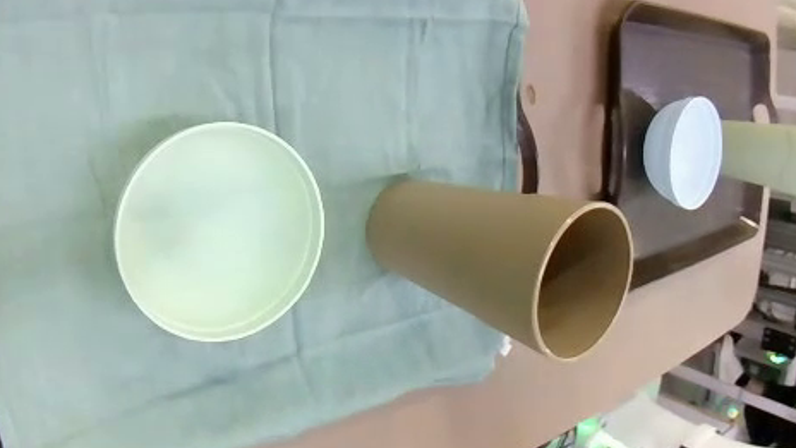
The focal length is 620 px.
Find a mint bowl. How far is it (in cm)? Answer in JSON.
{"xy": [217, 230], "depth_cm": 34.2}
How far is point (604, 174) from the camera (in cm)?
58.7
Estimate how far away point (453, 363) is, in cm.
48.5
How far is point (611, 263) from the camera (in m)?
0.342
